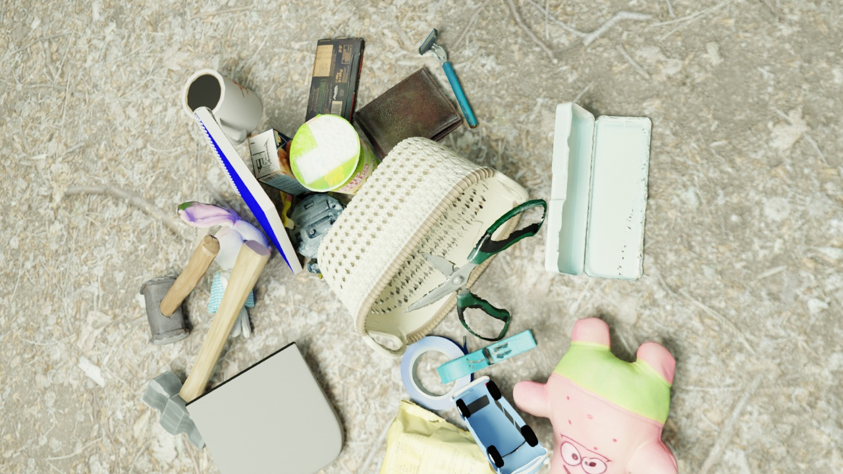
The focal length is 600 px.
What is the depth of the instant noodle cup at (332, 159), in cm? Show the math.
Endpoints: (289, 162), (377, 162)
Physical size ~ 11.6 cm
Size in the image = 377 - 289 = 88 px
Depth = focal length * physical size / size in the image = 600 * 11.6 / 88 = 79.1 cm
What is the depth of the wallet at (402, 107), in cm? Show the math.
Endpoints: (372, 147), (447, 97)
Physical size ~ 12.3 cm
Size in the image = sqrt((447 - 372)**2 + (147 - 97)**2) = 90 px
Depth = focal length * physical size / size in the image = 600 * 12.3 / 90 = 82.0 cm
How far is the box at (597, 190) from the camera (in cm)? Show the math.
Endpoints: (605, 115), (594, 277)
Physical size ~ 18.9 cm
Size in the image = sqrt((605 - 594)**2 + (277 - 115)**2) = 162 px
Depth = focal length * physical size / size in the image = 600 * 18.9 / 162 = 70.0 cm
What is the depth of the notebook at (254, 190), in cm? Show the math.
Endpoints: (195, 110), (302, 268)
Physical size ~ 25.1 cm
Size in the image = sqrt((302 - 195)**2 + (268 - 110)**2) = 191 px
Depth = focal length * physical size / size in the image = 600 * 25.1 / 191 = 78.8 cm
